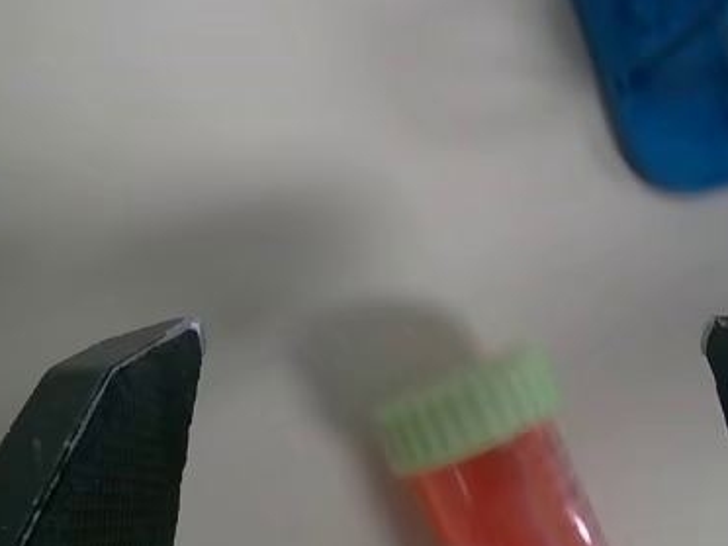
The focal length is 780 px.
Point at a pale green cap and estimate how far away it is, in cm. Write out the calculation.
Pixel: (474, 411)
Edge pixels: (384, 449), (552, 379)
Span in the image = sqrt((552 - 384)**2 + (449 - 379)**2) = 182 px
Real span ~ 3.3 cm
Depth = focal length * real span / span in the image = 780 * 3.3 / 182 = 14.1 cm
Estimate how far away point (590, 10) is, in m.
0.191
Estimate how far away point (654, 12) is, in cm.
19.0
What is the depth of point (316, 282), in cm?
15.8
